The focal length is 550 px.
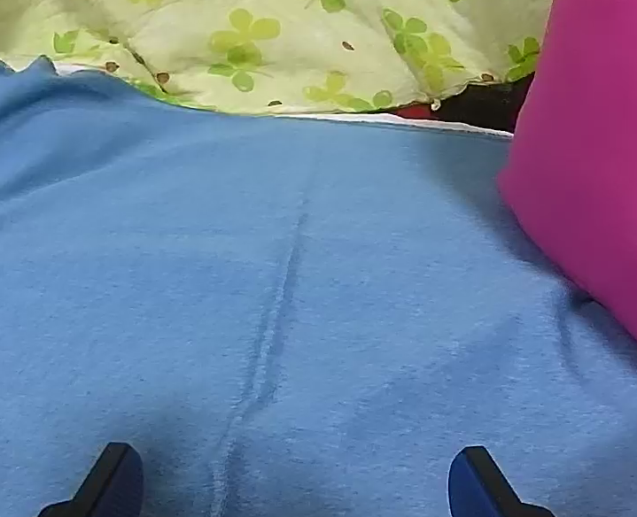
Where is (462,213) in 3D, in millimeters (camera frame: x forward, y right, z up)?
(484, 132, 42)

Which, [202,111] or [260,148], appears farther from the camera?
[202,111]

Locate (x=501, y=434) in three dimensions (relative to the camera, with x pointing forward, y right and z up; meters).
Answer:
(0.283, 0.104, -0.097)

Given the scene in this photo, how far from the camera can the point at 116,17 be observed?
2.394 ft

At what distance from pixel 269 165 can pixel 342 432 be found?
336 millimetres

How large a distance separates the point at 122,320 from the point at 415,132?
447mm

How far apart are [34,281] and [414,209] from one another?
1.068 feet

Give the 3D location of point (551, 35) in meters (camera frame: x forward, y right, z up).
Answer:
(0.377, 0.184, 0.178)

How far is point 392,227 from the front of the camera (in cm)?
45.2

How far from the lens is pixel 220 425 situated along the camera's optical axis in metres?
0.28

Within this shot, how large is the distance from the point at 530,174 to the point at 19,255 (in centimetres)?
42.4

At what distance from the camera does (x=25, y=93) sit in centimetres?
54.7

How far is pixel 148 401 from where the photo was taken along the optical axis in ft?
0.95

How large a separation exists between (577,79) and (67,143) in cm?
50.7

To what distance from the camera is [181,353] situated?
32.1 centimetres

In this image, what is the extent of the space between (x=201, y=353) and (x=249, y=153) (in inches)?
11.77

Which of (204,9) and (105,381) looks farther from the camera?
(204,9)

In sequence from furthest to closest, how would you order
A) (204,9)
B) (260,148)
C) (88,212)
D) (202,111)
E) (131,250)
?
(204,9) > (202,111) > (260,148) > (88,212) > (131,250)

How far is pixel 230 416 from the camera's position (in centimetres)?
28.0

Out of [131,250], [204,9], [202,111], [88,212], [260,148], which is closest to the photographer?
[131,250]

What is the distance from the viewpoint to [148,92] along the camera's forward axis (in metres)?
0.67

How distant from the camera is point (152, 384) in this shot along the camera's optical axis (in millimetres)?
299

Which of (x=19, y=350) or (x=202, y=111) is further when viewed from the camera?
(x=202, y=111)
